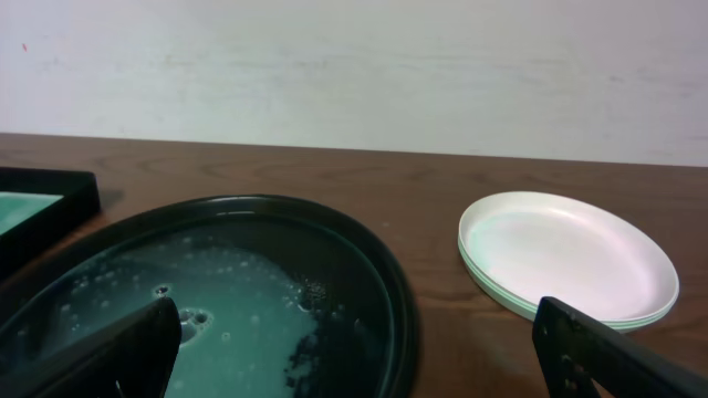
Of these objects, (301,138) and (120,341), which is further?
(301,138)

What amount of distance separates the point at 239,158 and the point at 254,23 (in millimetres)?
210

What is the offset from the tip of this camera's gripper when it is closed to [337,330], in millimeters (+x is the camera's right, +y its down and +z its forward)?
(-10, 73, 197)

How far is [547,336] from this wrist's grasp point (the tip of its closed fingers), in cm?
5.0

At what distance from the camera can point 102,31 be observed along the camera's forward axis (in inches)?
22.89

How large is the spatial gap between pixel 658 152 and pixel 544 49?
246 millimetres

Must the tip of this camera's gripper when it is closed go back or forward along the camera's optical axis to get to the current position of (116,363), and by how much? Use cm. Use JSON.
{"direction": "back", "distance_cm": 2.3}

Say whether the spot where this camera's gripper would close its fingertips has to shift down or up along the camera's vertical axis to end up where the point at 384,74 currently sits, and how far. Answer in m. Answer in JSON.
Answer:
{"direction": "up", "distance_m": 0.223}

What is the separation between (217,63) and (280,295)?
0.425 meters

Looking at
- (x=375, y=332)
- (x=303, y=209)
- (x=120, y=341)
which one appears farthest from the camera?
(x=303, y=209)

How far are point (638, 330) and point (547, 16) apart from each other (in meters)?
0.399

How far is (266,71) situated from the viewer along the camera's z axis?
57.2 centimetres

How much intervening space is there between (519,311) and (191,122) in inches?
23.30

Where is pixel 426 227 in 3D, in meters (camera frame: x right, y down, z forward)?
(0.089, 0.035, 0.422)

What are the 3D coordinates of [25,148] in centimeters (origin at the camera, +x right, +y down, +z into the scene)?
(-59.6, -9.0, 65.2)

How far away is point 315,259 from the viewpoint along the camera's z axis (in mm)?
371

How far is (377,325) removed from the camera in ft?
0.970

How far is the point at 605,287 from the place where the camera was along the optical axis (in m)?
0.325

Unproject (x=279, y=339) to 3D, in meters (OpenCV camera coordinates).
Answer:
(-0.057, 0.113, 0.285)

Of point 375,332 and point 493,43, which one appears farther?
point 493,43

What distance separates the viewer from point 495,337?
0.945ft

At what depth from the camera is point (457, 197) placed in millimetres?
481

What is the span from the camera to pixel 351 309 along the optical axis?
31.2 cm

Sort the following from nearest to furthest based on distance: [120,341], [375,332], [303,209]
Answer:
[120,341], [375,332], [303,209]

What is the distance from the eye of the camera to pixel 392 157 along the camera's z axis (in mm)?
594

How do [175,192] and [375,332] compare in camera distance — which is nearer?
[375,332]

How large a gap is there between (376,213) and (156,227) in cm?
25.9
